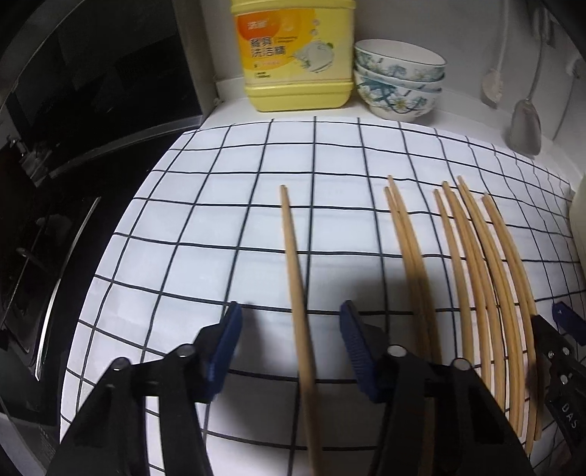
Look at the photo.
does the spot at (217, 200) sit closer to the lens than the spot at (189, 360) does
no
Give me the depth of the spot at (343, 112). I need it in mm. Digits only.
268
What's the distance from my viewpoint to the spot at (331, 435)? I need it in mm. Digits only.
84
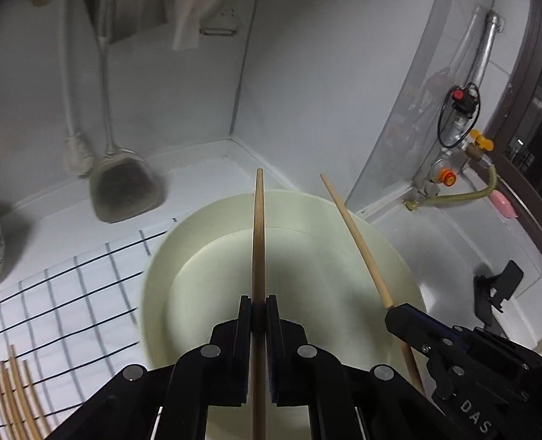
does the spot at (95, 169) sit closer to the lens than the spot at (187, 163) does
yes
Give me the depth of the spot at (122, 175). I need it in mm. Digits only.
276
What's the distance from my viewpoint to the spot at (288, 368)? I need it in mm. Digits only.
69
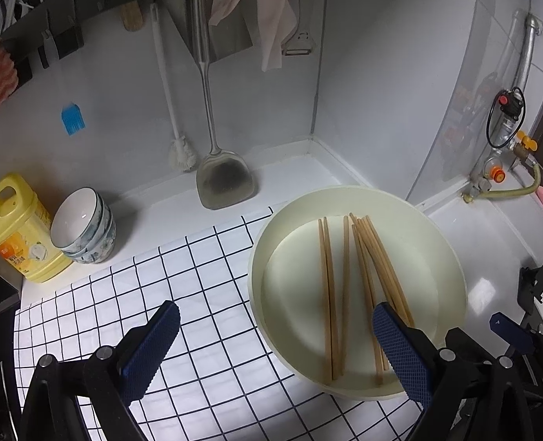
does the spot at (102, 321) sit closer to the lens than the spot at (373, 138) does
yes
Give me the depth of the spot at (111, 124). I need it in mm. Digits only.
298
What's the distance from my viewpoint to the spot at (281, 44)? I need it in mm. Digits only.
275
